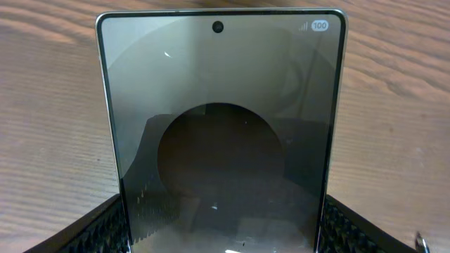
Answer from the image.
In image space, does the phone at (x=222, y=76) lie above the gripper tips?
yes

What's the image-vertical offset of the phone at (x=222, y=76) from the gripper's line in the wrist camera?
54 millimeters up

